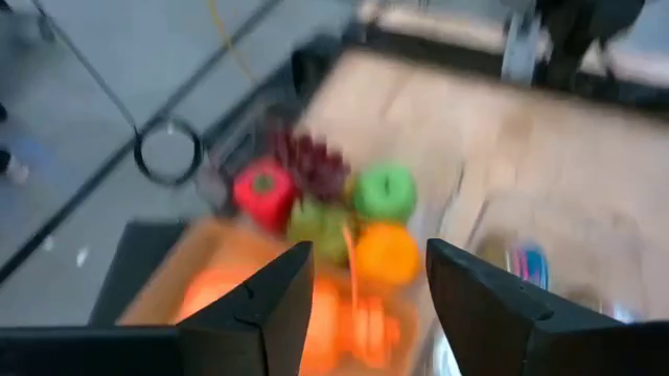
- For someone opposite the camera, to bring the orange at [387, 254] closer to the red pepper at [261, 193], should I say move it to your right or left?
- right
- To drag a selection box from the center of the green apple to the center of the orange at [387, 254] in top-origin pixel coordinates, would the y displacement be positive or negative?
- positive
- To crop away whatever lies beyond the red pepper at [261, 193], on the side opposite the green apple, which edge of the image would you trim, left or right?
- left
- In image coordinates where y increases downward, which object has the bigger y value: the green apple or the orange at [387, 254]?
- the orange
